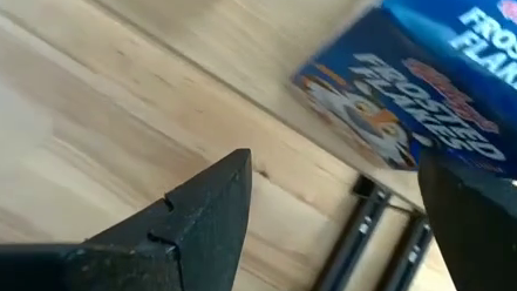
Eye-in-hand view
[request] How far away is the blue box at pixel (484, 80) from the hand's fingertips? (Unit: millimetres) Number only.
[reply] 44
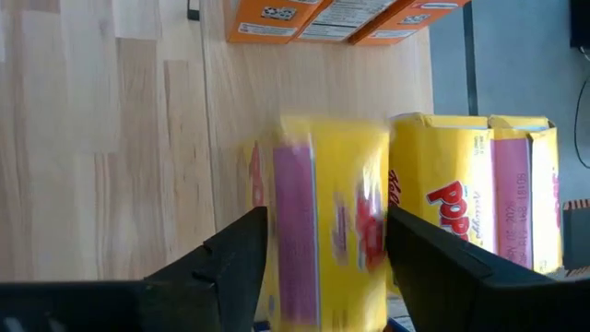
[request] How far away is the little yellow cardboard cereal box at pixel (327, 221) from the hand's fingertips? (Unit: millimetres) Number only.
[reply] 16
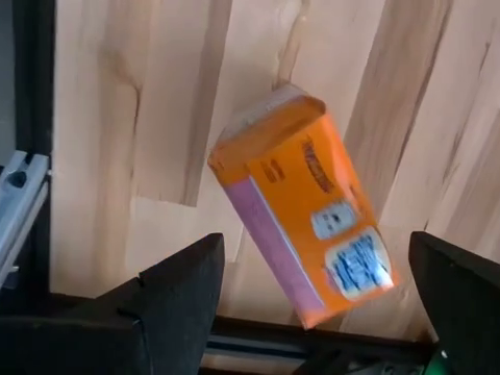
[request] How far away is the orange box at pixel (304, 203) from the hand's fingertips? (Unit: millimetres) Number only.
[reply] 15
